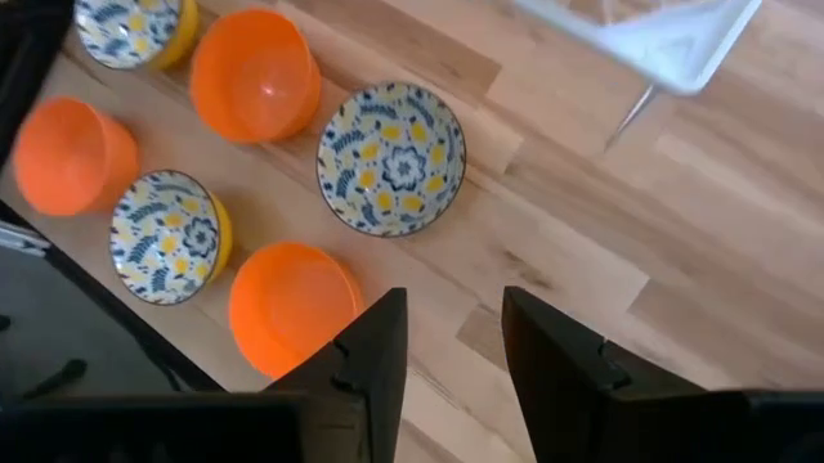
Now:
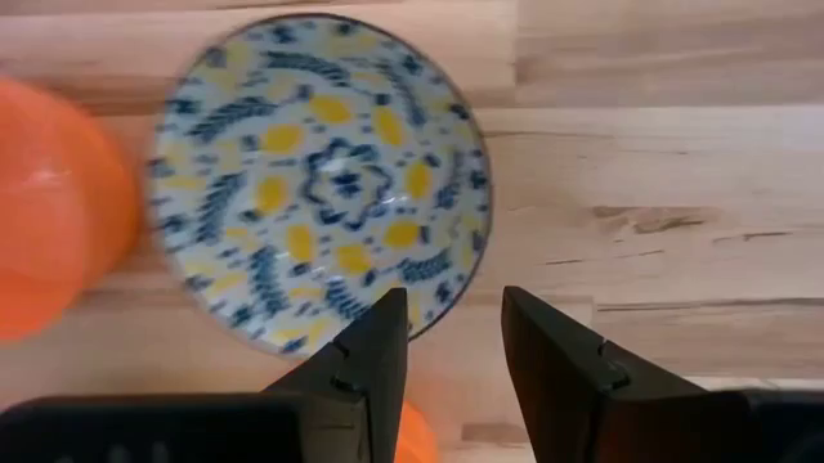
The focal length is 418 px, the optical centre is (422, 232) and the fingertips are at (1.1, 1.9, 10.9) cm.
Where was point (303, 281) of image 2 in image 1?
[357, 194]
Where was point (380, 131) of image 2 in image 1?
[432, 154]
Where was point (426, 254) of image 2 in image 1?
[416, 215]
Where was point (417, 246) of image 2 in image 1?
[415, 211]
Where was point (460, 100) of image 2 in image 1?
[464, 154]
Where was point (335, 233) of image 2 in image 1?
[384, 185]
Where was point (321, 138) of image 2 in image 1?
[406, 142]
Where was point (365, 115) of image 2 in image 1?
[431, 143]
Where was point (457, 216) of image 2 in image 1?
[439, 207]
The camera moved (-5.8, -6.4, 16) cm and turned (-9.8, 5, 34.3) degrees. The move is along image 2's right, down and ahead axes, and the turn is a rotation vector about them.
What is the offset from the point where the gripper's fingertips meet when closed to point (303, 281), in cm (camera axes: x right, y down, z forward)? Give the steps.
Same point in image 1: (357, 194)
Lens distortion: small
Corrected for the turn = (357, 194) rotated by (9.8, -5, -34.3) degrees = (287, 180)
Disparity in y = 180 - 281 = -101 px
Pixels from centre = 180 - 232 = -52 px
Depth = (focal length * move down - pixels from centre * move ahead) / disparity = (418 * (-6.4) - (-52) * 16) / (-101) = (-2675.2 - (-832)) / (-101) = -1843.2 / (-101) = 18.2 cm
Right of the camera = (x - centre x) * depth / focal length = (303 - 422) * 18.2 / 418 = -5.2 cm
Down from the camera = (y - centre y) * depth / focal length = (281 - 232) * 18.2 / 418 = 2.1 cm
Offset = (right, down, depth) - fingertips = (-5.2, 2.1, 18.2) - (1.1, 1.9, 10.9) = (-6.3, 0.2, 7.3) cm
Would the fingertips close on that exact spot? no
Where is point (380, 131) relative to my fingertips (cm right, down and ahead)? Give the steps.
Same point in image 1: (432, 154)
Lens distortion: small
Corrected for the turn = (432, 154) rotated by (9.8, -5, -34.3) degrees = (327, 100)
Disparity in x = 327 - 380 = -53 px
Pixels from centre = 327 - 422 = -95 px
Depth = (focal length * move right - pixels from centre * move ahead) / disparity = (418 * (-5.8) - (-95) * 16) / (-53) = (-2424.4 - (-1520)) / (-53) = -904.4 / (-53) = 17.1 cm
Right of the camera = (x - centre x) * depth / focal length = (380 - 422) * 17.1 / 418 = -1.7 cm
Down from the camera = (y - centre y) * depth / focal length = (131 - 232) * 17.1 / 418 = -4.1 cm
Offset = (right, down, depth) - fingertips = (-1.7, -4.1, 17.1) - (1.1, 1.9, 10.9) = (-2.8, -6.0, 6.2) cm
Would the fingertips close on that exact spot? no
